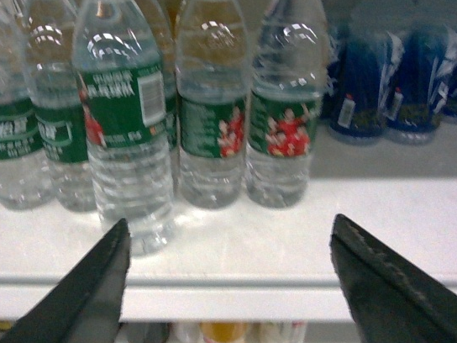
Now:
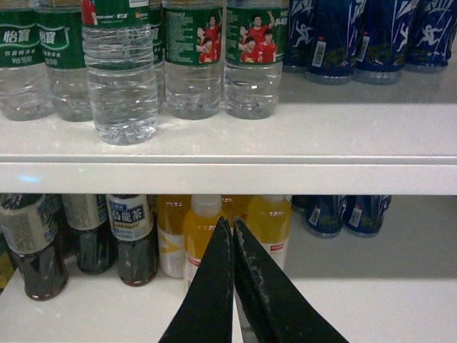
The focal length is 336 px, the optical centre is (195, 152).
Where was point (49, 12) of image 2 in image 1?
[49, 106]
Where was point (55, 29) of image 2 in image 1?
[55, 123]
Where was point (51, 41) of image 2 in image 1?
[52, 136]
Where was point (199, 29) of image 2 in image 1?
[221, 121]
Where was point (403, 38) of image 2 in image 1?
[441, 97]
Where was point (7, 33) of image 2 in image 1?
[0, 125]
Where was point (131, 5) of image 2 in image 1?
[145, 122]
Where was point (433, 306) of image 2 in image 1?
out of view
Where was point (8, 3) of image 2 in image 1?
[1, 95]
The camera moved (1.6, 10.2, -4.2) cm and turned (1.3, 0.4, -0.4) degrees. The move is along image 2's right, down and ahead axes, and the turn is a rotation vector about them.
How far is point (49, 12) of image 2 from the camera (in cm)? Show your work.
In image 1: (49, 106)
Lens distortion: small
Without the rotation = (49, 106) rotated by (-1.3, -0.4, 0.4) degrees = (47, 113)
Disparity in y = 113 − 12 = 101 px
Pixels from centre = 113 − 152 = -39 px
Depth = (focal length × move down − pixels from centre × move ahead) ÷ disparity = (336 × 10.2 − (-39) × (-4.2)) ÷ 101 = (3427.2 − 163.8) ÷ 101 = 3263.4 ÷ 101 = 32.3 cm
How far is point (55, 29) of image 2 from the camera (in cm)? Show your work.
In image 1: (55, 123)
Lens distortion: small
Without the rotation = (55, 123) rotated by (-1.3, -0.4, 0.4) degrees = (53, 130)
Disparity in y = 130 − 29 = 101 px
Pixels from centre = 130 − 152 = -22 px
Depth = (focal length × move down − pixels from centre × move ahead) ÷ disparity = (336 × 10.2 − (-22) × (-4.2)) ÷ 101 = (3427.2 − 92.4) ÷ 101 = 3334.8 ÷ 101 = 33.0 cm
